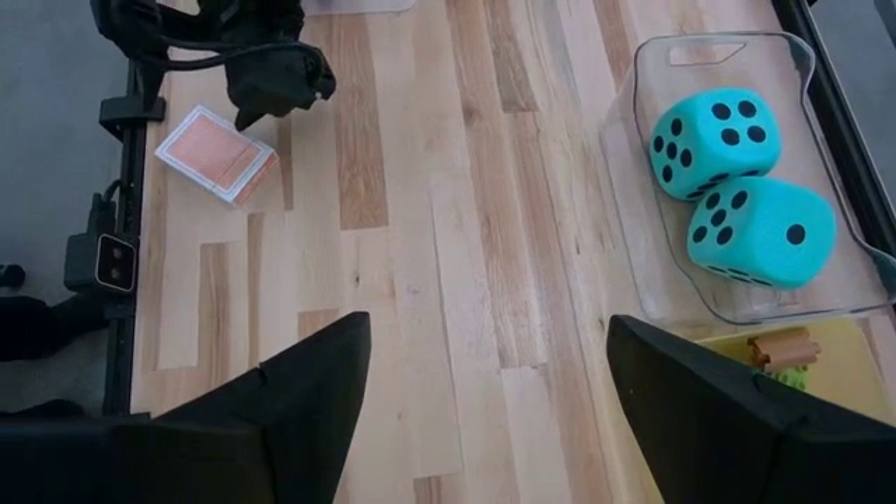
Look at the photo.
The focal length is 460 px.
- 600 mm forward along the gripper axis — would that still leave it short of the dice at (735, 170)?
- No
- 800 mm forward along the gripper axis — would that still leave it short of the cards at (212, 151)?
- No
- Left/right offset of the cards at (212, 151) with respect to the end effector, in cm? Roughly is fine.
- Left 25 cm
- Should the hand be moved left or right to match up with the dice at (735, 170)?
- Right
